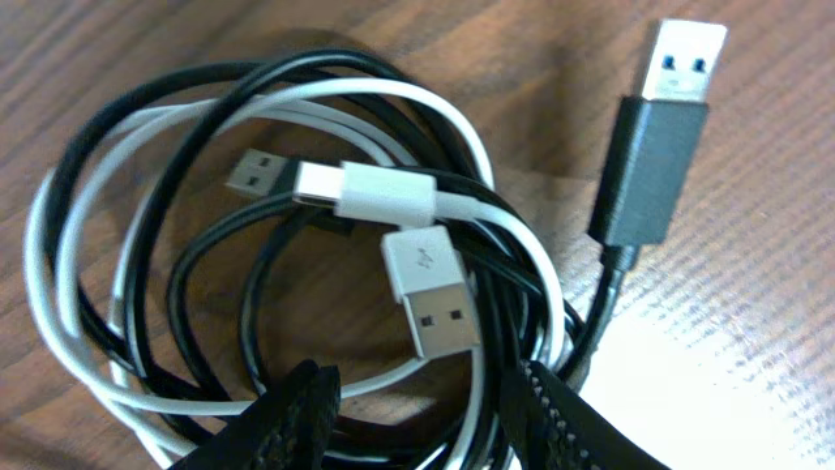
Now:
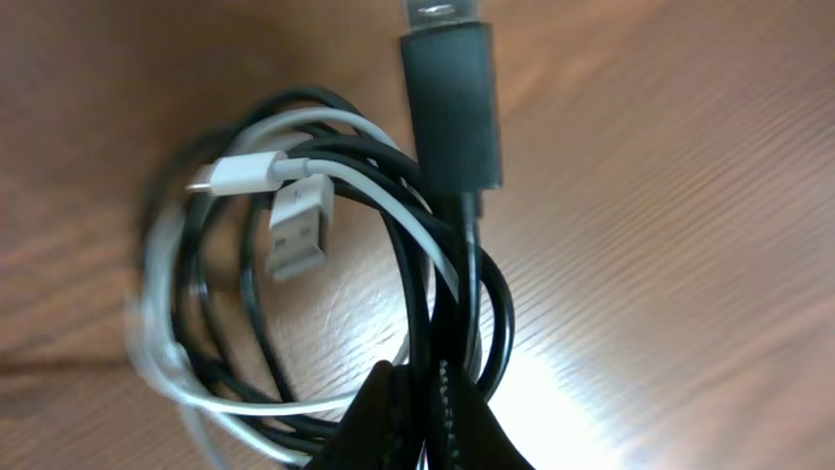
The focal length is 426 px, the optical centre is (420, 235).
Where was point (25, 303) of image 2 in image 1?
[26, 344]
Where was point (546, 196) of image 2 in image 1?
[767, 88]
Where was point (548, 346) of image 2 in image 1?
[806, 366]
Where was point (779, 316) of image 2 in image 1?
out of view
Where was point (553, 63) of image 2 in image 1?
out of view
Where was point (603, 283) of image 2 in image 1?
out of view
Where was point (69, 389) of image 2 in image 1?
[89, 452]
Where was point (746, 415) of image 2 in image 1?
out of view
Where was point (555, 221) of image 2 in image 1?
[792, 132]
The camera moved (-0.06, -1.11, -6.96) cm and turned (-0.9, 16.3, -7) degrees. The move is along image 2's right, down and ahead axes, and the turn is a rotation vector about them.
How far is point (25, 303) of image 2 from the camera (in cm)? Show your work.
Match in image 1: (26, 344)
Lens distortion: small
Corrected for the turn = (26, 344) rotated by (0.9, -16.3, 7) degrees = (-305, 303)
Disparity in x = -305 − 25 = -330 px
Pixels from centre = -305 − 420 = -725 px
Depth = (focal length × move right − pixels from centre × move ahead) ÷ disparity = (426 × (-0.06) − (-725) × (-6.96)) ÷ (-330) = (-25.56 − 5046) ÷ (-330) = -5071.56 ÷ (-330) = 15.4 cm
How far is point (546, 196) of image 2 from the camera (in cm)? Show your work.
Match in image 1: (767, 88)
Lens distortion: small
Corrected for the turn = (767, 88) rotated by (0.9, -16.3, 7) degrees = (613, 135)
Disparity in x = 613 − 546 = 67 px
Pixels from centre = 613 − 420 = 193 px
Depth = (focal length × move right − pixels from centre × move ahead) ÷ disparity = (426 × (-0.06) − 193 × (-6.96)) ÷ 67 = (-25.56 − (-1343.28)) ÷ 67 = 1317.72 ÷ 67 = 19.7 cm
